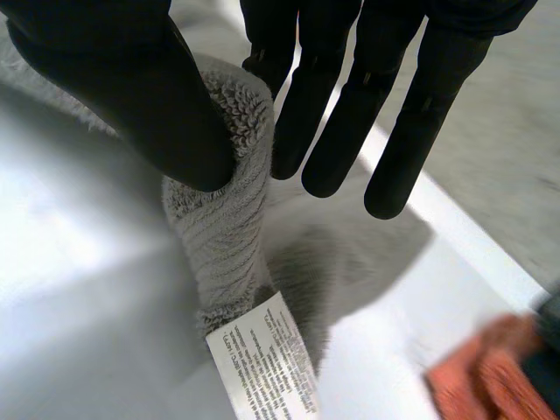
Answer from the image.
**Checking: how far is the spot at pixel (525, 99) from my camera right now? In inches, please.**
19.1in.

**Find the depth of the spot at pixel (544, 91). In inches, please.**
18.6in.

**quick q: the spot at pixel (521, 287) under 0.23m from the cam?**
No.

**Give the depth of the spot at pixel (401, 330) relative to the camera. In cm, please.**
24.9cm.

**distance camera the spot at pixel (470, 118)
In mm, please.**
530mm.

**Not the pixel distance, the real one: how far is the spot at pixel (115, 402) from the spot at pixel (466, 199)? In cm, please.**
57.5cm.

